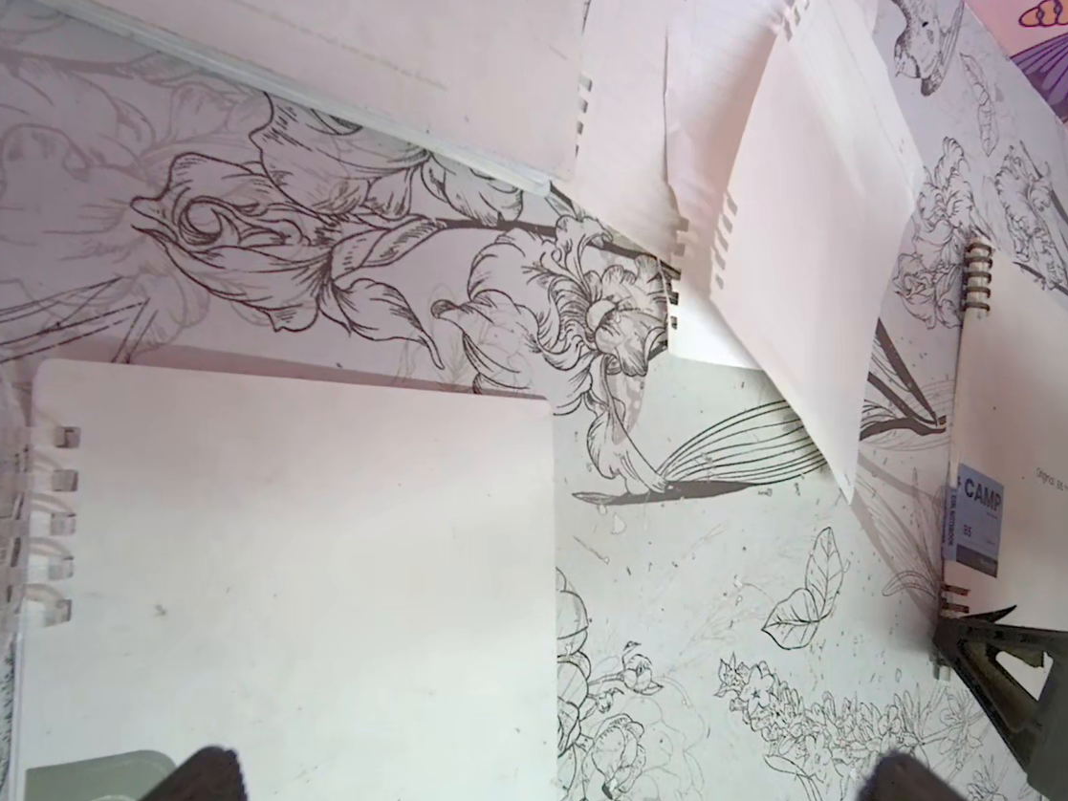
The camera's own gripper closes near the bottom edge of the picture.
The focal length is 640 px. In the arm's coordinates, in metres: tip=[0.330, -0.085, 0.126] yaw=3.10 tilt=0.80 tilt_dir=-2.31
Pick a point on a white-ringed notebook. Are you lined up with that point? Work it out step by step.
White-ringed notebook: at (287, 618)
Going straight down, the gripper lands at: (346, 650)
Error right in the picture ≈ -0.016 m
Error up in the picture ≈ 0.010 m
Picture right, in the arm's axes = (cos(yaw), sin(yaw)) = (cos(3.10), sin(3.10)) = (-0.999, 0.042)
Picture up, in the arm's axes = (-sin(yaw), cos(yaw)) = (-0.042, -0.999)
Move = error right * picture right + error up * picture up = -0.016 * (-0.999, 0.042) + 0.010 * (-0.042, -0.999) = (0.016, -0.011) m
New position = tip + move = (0.330, -0.085) + (0.016, -0.011) = (0.346, -0.096) m
Length of the move = sqrt(0.016^2 + (-0.011)^2) = 0.019 m
Lined up (within 0.02 m)? 0.019 < 0.02, so yes
